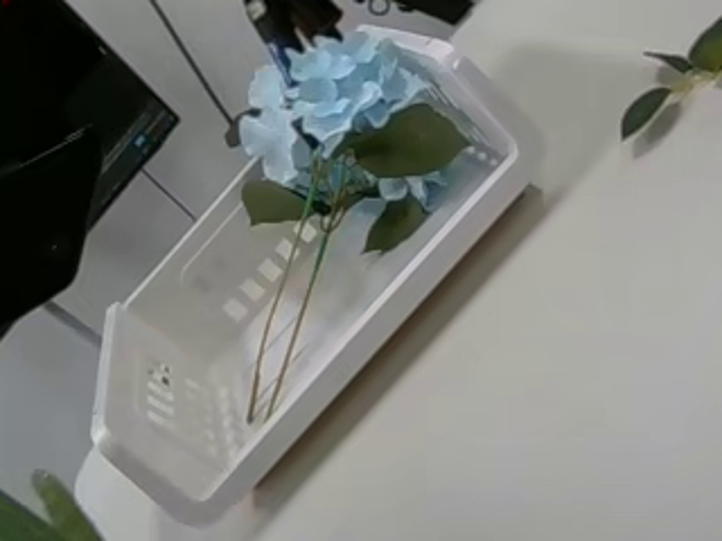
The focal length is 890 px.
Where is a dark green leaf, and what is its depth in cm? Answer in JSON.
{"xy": [400, 222], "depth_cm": 71.5}
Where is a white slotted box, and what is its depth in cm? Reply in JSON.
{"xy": [174, 382], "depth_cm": 75.7}
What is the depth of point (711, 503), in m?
0.347
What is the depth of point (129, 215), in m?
2.282
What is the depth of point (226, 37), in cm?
225.5
